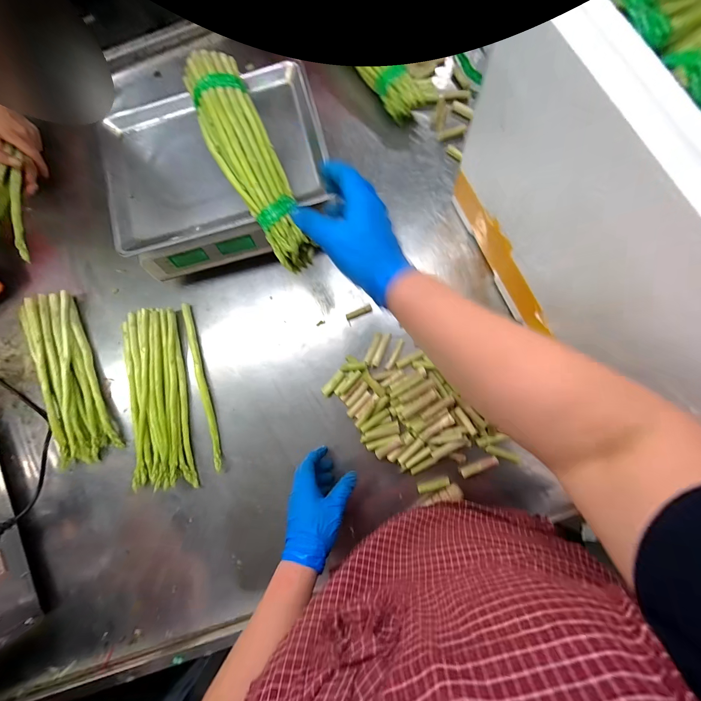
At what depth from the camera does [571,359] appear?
0.729ft

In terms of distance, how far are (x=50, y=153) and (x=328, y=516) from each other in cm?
82.4

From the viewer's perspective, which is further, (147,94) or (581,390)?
(147,94)

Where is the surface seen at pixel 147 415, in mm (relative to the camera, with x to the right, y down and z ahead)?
(-346, 111, 514)

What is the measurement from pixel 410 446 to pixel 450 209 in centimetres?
42.0

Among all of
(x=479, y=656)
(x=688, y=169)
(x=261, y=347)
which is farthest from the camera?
(x=261, y=347)

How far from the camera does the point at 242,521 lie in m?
0.513

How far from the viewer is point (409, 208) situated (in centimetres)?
55.1

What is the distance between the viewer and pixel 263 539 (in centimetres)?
50.4

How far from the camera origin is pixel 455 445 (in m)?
0.476

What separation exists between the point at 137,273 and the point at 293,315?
308 millimetres

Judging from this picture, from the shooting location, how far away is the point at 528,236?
1.245ft

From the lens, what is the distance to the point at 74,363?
53.2 cm

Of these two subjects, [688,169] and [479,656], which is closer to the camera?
[479,656]

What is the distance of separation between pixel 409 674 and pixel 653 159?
0.357 meters

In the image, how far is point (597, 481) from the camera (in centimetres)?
20.1

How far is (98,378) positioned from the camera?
1.794ft

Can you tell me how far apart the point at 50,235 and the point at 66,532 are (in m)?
0.555

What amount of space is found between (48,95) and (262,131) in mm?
434

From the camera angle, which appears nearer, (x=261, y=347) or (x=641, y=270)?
(x=641, y=270)

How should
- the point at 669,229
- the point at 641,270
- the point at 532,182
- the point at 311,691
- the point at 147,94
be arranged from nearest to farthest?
the point at 311,691, the point at 669,229, the point at 641,270, the point at 532,182, the point at 147,94

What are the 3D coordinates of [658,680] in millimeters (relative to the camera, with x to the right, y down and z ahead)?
(124, 132, 121)

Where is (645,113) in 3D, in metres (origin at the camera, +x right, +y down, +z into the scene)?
(0.208, -0.167, 0.212)
